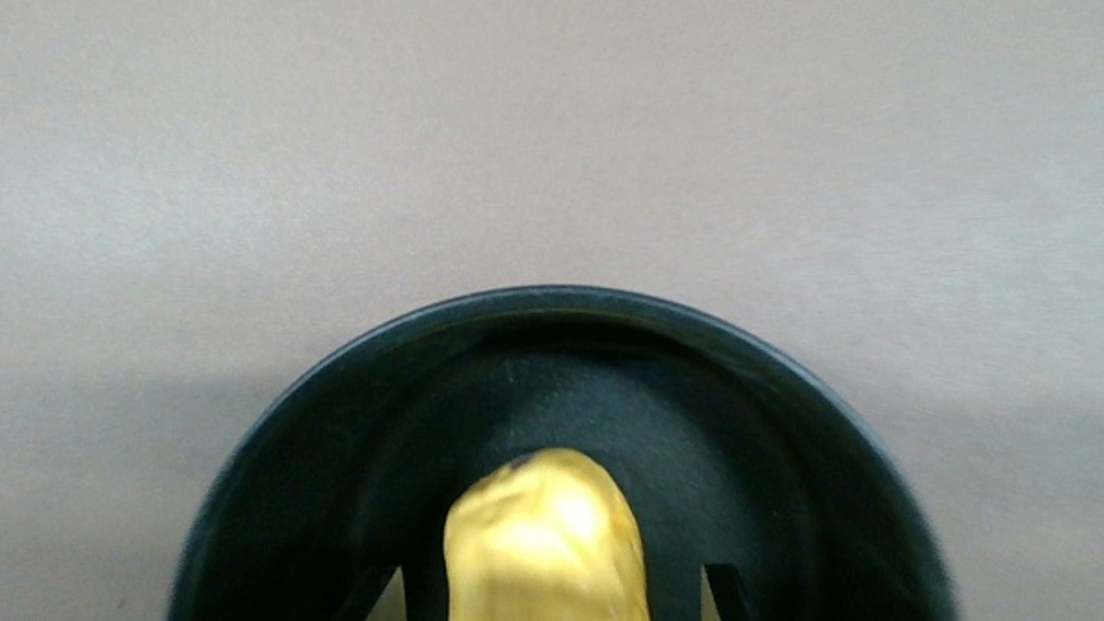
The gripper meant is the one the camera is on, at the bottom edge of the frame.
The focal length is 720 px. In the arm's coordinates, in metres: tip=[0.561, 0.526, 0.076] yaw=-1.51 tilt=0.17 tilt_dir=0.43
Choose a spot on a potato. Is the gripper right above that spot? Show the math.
Potato: at (552, 573)
Where the gripper would land: (562, 564)
Gap right in the image: about -0.002 m
Gap up in the image: about -0.003 m
Image right, in the arm's axes = (cos(yaw), sin(yaw)) = (cos(-1.51), sin(-1.51)) = (0.061, -0.998)
Image up, in the arm's axes = (-sin(yaw), cos(yaw)) = (0.998, 0.061)
Move = gap right * image right + gap up * image up = -0.002 * (0.061, -0.998) + (-0.003) * (0.998, 0.061) = (-0.003, 0.002) m
Goal = tip + move = (0.561, 0.526) + (-0.003, 0.002) = (0.558, 0.528) m
Distance to move = sqrt((-0.003)^2 + 0.002^2) = 0.004 m
Lined up (within 0.02 m)? 0.004 < 0.02, so yes
